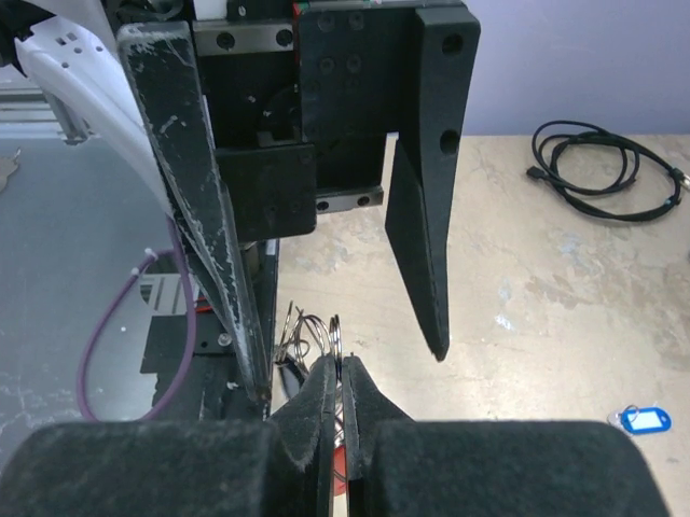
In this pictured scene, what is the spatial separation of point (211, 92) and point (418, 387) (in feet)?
1.196

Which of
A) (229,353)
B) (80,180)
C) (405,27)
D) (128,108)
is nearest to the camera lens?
(405,27)

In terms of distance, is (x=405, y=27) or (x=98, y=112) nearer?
(x=405, y=27)

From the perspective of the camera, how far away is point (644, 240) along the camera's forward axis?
0.584m

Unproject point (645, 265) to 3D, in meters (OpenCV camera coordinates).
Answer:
(0.363, 0.009, 0.560)

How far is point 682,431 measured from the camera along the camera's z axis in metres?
0.437

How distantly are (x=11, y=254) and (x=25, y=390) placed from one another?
18.6 cm

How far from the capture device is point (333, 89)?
17.2cm

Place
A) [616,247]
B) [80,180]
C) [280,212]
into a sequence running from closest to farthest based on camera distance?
[280,212]
[616,247]
[80,180]

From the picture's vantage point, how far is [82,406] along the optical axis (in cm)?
43.4

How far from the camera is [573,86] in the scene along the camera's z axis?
26.58 inches

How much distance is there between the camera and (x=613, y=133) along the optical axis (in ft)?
2.269

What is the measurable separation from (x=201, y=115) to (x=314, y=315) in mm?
377

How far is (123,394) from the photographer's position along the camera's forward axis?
0.445 metres

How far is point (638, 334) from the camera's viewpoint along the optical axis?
50.2 centimetres

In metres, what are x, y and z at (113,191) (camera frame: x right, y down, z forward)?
(-0.303, -0.088, 0.613)

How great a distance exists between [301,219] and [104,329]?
1.217 ft

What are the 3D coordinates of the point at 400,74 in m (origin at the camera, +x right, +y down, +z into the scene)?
(0.021, -0.068, 0.173)

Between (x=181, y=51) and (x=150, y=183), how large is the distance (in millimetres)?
334

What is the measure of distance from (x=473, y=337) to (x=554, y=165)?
311 millimetres

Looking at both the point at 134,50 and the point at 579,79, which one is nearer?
the point at 134,50

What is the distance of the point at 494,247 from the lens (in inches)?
22.57

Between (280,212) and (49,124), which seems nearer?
(280,212)
